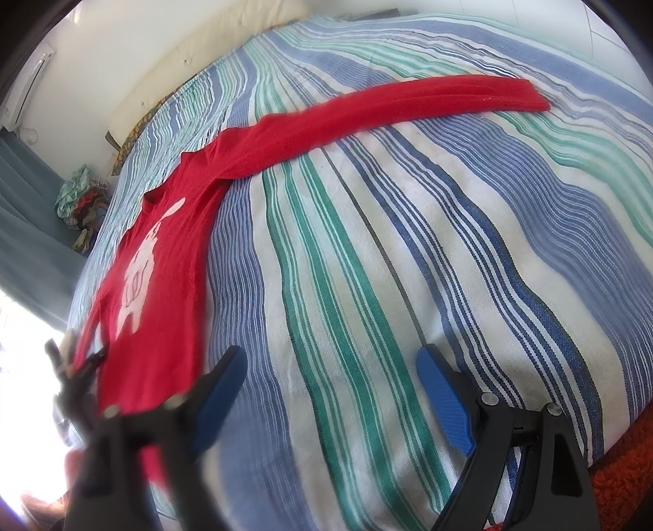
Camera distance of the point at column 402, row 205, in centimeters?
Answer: Roughly 13.8 centimeters
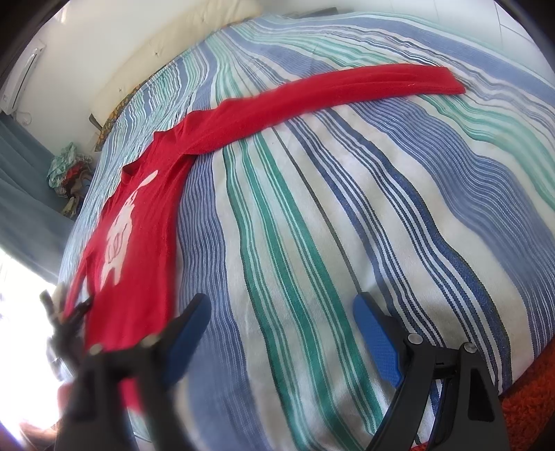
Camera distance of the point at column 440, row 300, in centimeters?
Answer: Roughly 8.0 centimeters
